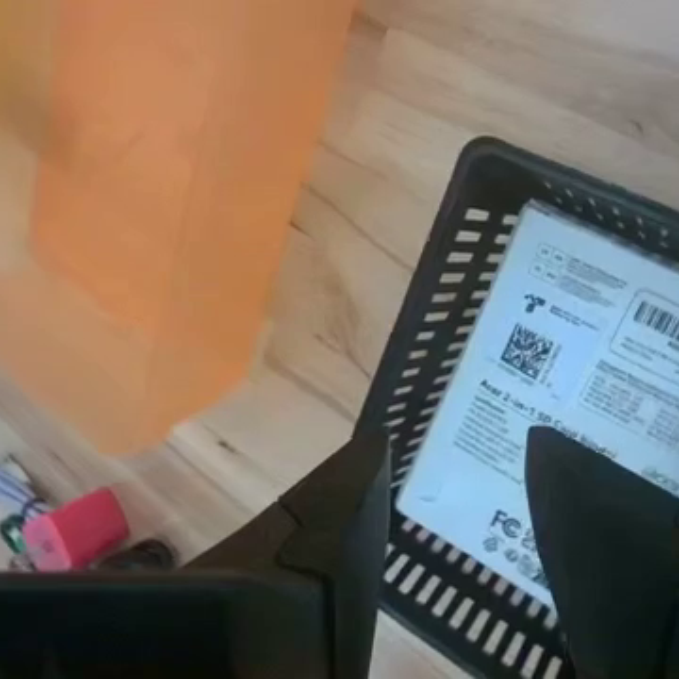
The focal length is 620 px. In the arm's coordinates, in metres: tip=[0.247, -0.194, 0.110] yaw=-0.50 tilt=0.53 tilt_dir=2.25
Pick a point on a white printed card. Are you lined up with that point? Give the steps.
White printed card: at (615, 385)
Spot straight below the gripper: (577, 363)
Gap right in the image ≈ 0.011 m
Gap up in the image ≈ -0.005 m
Image right, in the arm's axes = (cos(yaw), sin(yaw)) = (cos(-0.50), sin(-0.50)) = (0.878, -0.479)
Image up, in the arm's axes = (-sin(yaw), cos(yaw)) = (0.479, 0.878)
Move = gap right × image right + gap up × image up = 0.011 × (0.878, -0.479) + (-0.005) × (0.479, 0.878) = (0.007, -0.010) m
Target = tip + move = (0.247, -0.194) + (0.007, -0.010) = (0.254, -0.204) m
Distance to move = √(0.007² + (-0.010)²) = 0.012 m
Lined up (within 0.02 m)? 0.012 < 0.02, so yes
